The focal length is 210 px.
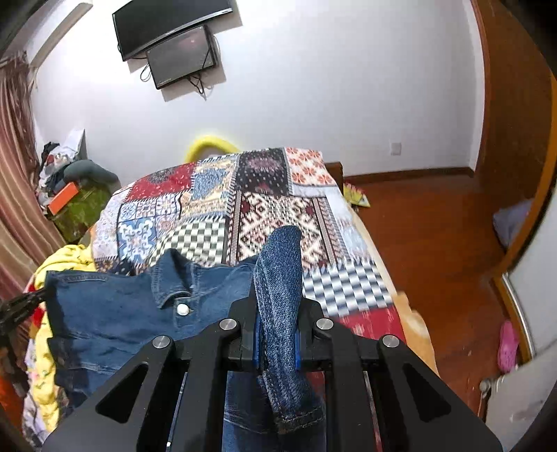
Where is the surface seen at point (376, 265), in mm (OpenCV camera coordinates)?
(191, 65, 356)

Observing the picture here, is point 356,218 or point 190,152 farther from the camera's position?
point 190,152

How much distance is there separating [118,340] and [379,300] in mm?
364

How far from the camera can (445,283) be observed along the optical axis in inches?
28.95

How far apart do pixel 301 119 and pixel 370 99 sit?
0.464 metres

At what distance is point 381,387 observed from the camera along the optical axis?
0.166 ft

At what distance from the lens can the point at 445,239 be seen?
909 millimetres

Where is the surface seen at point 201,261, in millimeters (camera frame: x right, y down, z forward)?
(-136, 59, 394)

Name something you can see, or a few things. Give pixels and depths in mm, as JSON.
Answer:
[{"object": "wall-mounted screen", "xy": [181, 57], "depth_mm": 805}]

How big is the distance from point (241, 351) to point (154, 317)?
0.192 metres

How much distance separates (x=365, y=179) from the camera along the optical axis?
1.401 metres

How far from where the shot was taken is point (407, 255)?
3.001 feet

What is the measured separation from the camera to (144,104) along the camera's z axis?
1.018 m

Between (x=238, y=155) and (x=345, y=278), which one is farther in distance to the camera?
(x=238, y=155)

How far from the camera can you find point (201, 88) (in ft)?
3.288

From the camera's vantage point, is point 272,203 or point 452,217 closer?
point 272,203

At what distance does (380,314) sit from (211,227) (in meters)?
0.357

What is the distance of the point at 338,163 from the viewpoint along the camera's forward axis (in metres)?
0.706
